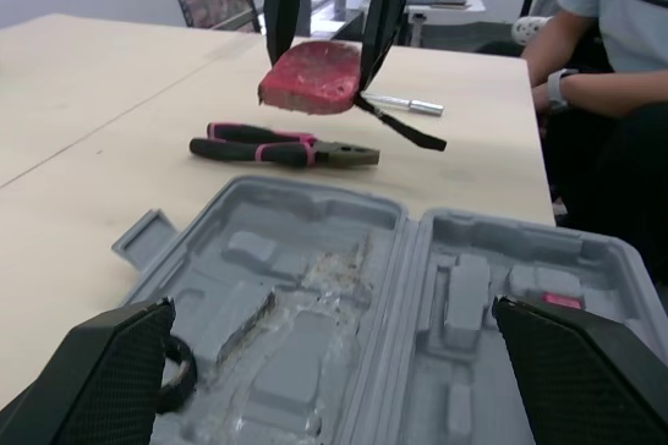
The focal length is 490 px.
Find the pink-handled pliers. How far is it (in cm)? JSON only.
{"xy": [277, 148], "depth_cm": 38.4}
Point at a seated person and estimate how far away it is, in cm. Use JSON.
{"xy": [619, 87], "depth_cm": 79.1}
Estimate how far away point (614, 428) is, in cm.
6.5
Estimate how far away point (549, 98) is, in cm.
86.2
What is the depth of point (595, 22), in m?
0.979
